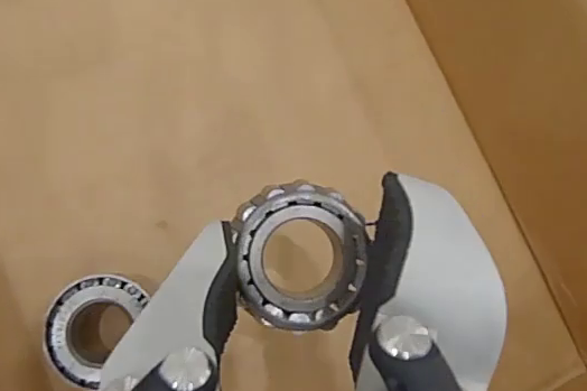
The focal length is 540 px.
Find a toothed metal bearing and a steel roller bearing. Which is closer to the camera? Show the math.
Toothed metal bearing: at (316, 307), depth ≈ 12.5 cm
Steel roller bearing: at (72, 348), depth ≈ 17.3 cm
Compare the depths: 12.5 < 17.3
Closer to the camera: toothed metal bearing
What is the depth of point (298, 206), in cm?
12.3
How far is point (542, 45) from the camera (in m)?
0.17
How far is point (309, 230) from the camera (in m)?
0.20
